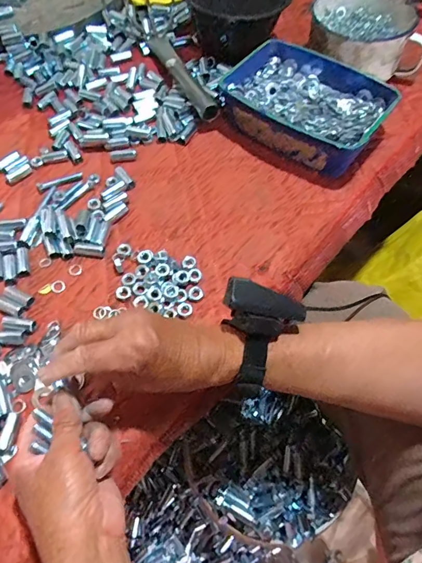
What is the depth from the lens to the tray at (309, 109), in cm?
56.8
